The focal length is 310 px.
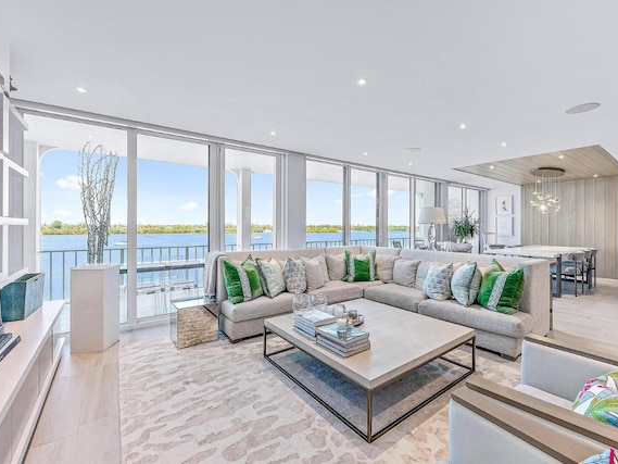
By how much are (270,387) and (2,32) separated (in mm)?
3000

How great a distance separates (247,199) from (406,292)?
2.74m

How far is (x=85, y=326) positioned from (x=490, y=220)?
411 inches

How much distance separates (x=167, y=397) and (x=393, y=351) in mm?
1702

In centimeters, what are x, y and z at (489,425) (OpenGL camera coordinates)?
(65, -70, -110)

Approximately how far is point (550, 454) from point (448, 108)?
3162 mm

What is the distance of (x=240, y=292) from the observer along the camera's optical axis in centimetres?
344

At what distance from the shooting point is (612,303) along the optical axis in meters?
4.85

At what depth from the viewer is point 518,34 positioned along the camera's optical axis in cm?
199

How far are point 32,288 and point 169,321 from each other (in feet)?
4.74

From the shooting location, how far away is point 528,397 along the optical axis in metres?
1.15

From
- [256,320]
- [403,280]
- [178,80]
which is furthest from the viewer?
[403,280]

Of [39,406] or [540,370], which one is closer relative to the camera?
[540,370]

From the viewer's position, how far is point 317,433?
190 centimetres

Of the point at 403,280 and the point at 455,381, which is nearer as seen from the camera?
the point at 455,381

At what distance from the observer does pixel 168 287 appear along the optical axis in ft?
14.3

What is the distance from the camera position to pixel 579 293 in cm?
554

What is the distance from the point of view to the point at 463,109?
328 centimetres

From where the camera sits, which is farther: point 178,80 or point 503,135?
point 503,135

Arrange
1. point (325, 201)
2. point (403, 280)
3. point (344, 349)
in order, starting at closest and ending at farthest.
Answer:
point (344, 349), point (403, 280), point (325, 201)

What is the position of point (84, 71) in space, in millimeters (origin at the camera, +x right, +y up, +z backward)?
(-1839, 1315, -2565)

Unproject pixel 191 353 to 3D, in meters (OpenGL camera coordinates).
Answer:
(-1.16, -1.20, -3.08)

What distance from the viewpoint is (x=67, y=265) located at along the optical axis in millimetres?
4054
